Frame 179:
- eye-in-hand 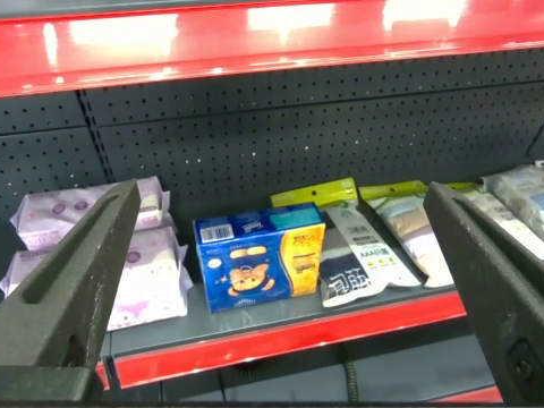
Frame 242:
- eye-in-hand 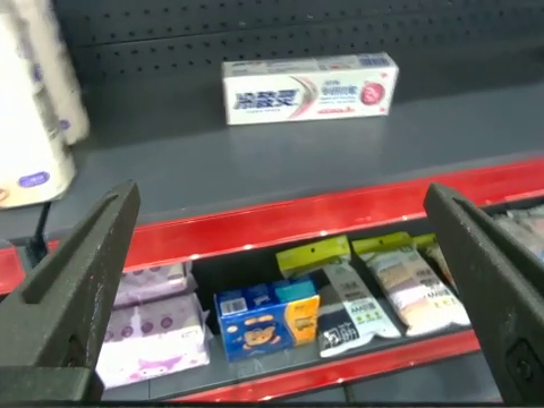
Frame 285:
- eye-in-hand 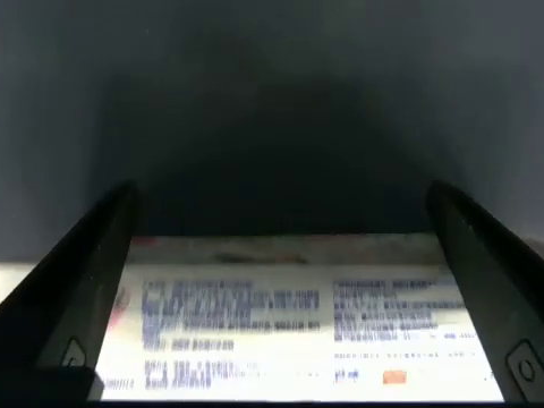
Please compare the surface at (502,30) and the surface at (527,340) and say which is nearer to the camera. surface at (527,340)
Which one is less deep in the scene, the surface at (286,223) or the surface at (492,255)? surface at (492,255)
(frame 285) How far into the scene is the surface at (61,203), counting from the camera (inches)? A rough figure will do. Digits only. 7
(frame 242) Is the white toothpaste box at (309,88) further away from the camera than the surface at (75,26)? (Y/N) N
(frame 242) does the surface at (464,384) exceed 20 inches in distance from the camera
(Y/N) Y
